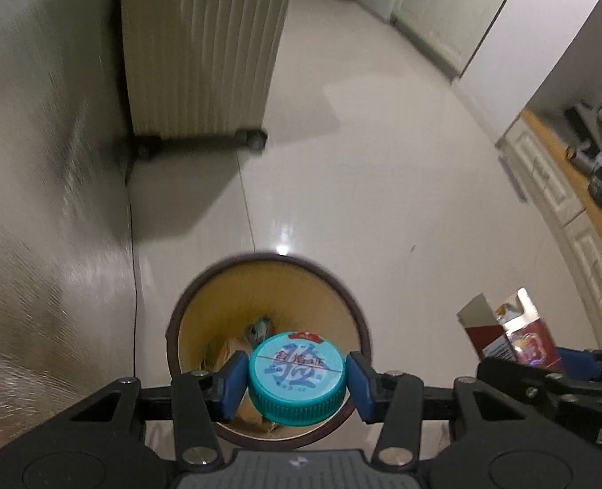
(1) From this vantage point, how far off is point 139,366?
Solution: Looks like 53.3cm.
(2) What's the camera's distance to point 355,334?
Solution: 41.1cm, roughly.
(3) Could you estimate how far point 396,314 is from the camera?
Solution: 71.7cm from the camera.
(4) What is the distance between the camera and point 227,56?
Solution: Its depth is about 63.1cm.
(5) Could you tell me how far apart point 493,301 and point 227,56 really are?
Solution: 91.0cm or so.
